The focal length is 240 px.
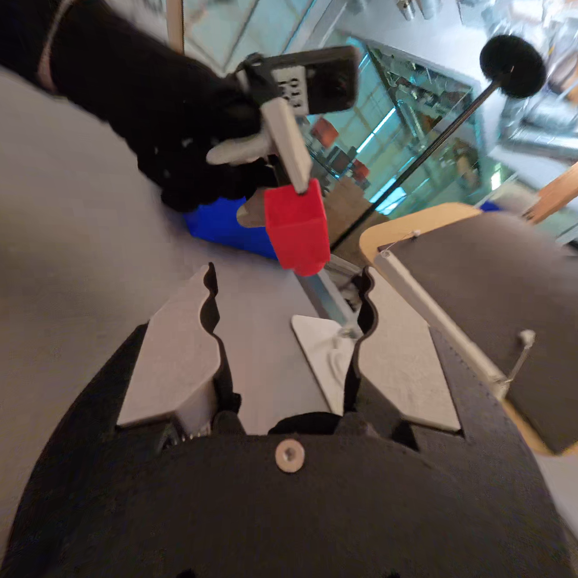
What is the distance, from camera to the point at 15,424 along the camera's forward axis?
0.136 meters

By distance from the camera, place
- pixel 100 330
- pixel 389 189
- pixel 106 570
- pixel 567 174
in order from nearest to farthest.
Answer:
pixel 106 570
pixel 100 330
pixel 389 189
pixel 567 174

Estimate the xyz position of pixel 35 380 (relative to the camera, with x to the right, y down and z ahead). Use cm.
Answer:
(-16.0, 5.8, 15.4)

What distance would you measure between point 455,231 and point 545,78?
1.749 m

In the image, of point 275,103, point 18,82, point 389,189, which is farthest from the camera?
point 389,189

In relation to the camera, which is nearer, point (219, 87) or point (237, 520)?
point (237, 520)

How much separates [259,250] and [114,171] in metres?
0.254

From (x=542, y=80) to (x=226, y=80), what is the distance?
6.780 feet

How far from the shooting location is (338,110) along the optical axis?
231 millimetres

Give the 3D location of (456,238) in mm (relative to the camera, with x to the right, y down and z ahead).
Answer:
(264, -79, 382)

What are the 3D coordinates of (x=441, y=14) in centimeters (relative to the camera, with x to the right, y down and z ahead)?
(178.9, -323.0, 285.2)

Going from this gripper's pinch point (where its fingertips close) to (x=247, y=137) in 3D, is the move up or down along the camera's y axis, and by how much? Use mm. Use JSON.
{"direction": "up", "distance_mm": 82}

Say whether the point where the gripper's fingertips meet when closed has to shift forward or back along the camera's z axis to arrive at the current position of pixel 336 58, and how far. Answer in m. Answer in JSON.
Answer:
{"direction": "forward", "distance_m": 0.047}

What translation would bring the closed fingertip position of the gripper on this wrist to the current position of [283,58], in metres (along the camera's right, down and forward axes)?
(-0.005, -0.184, 0.057)

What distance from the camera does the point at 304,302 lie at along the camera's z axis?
49.0cm

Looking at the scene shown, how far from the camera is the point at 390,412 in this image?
0.063m

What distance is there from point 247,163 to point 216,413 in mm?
200

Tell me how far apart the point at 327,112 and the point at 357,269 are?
14.303 feet

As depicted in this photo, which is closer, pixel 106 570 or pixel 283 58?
pixel 106 570

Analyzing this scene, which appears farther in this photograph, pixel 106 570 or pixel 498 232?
pixel 498 232

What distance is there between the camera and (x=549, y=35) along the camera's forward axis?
2.117m

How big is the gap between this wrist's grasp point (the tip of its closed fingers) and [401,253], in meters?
0.277

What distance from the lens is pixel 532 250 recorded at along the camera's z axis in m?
0.370

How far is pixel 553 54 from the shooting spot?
95.07 inches

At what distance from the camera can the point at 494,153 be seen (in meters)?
3.395

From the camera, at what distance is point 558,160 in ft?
9.540

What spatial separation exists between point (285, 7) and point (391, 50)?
6.420 feet
